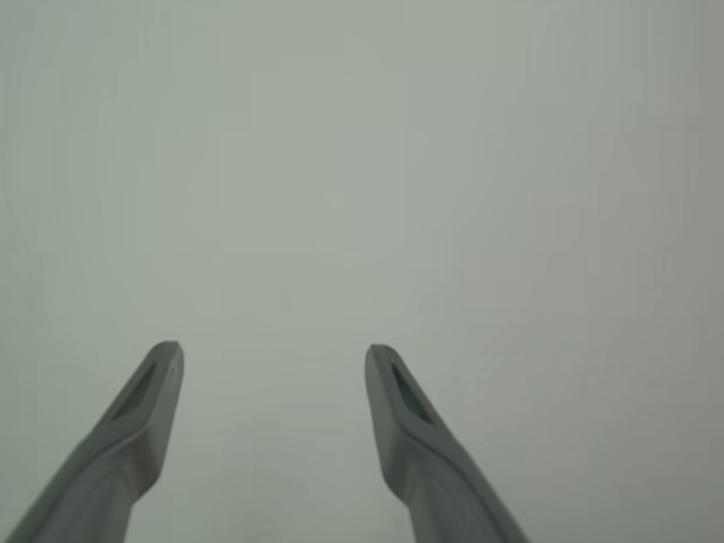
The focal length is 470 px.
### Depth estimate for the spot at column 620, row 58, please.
58.5 centimeters.

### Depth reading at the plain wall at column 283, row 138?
57.5 centimeters.

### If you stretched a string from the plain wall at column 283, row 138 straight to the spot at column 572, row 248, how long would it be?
36.9 centimeters.

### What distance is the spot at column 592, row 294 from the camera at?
61.6 centimeters.

